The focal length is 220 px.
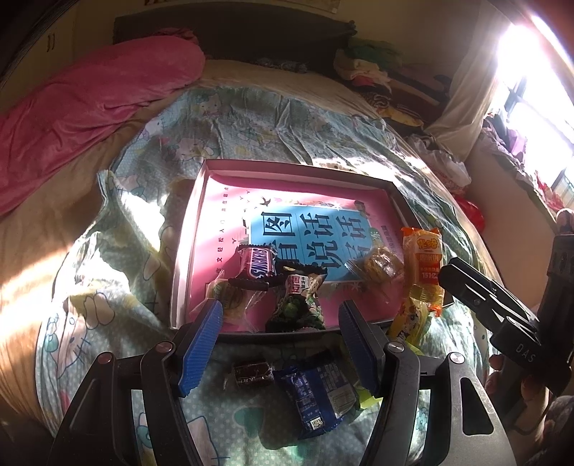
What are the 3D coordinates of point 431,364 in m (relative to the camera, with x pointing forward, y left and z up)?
(0.064, -0.059, -0.048)

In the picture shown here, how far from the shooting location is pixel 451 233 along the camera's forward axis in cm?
31.9

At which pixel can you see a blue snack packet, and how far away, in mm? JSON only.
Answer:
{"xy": [318, 398], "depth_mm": 141}

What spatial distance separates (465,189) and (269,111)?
53.64 inches

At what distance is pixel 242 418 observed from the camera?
13.4 centimetres

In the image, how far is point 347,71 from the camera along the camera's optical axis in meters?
1.226

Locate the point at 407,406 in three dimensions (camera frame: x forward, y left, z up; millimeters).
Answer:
(44, -36, -47)

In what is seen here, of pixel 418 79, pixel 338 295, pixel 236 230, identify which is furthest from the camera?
pixel 418 79

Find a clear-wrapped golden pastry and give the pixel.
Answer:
[382, 265]

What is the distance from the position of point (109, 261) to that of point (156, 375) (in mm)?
199

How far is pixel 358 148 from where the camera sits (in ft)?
1.577

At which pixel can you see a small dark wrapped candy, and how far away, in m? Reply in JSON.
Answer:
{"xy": [252, 373], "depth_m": 0.145}

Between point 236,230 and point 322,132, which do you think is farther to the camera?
point 322,132

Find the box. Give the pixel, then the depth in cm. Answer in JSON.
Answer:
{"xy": [187, 258], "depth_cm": 20.1}

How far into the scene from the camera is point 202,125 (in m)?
0.389

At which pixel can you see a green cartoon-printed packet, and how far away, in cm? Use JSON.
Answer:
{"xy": [300, 305], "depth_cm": 17.9}

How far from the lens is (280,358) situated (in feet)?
0.548

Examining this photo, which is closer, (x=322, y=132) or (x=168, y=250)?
(x=168, y=250)

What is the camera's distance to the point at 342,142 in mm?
485

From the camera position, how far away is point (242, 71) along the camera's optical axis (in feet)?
3.110

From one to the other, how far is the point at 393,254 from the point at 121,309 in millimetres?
277

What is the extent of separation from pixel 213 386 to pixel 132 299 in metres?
0.099
